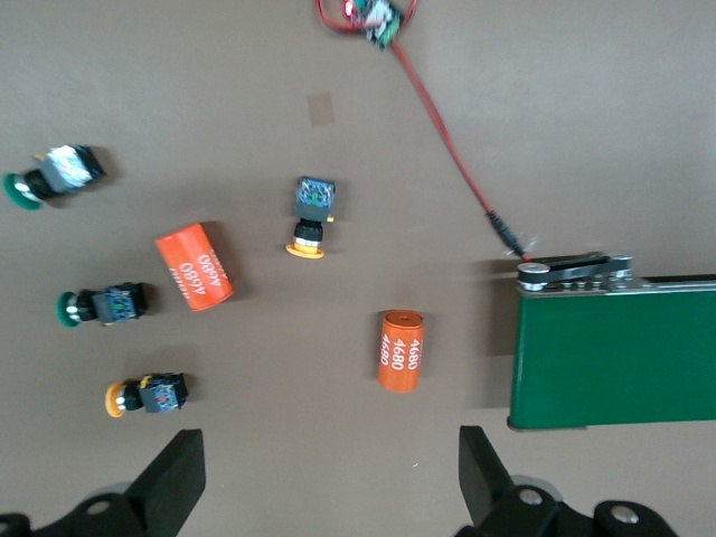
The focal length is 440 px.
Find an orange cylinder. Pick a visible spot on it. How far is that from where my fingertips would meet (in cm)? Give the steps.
Where the fingertips would meet: at (334, 437), depth ≈ 16.4 cm
Orange cylinder: at (187, 252), depth ≈ 42.1 cm
Ahead = object depth − fingertip depth = 42.1 − 16.4 = 25.7 cm
Right of the fingertips ≈ -15.9 cm
Down from the fingertips ≈ -8.3 cm
Distance = √(ahead² + right² + down²) = √(25.7² + (-15.9)² + (-8.3)²) = 31.3 cm
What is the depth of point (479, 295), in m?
0.484
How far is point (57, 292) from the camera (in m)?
0.474
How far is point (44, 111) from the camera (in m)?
0.416
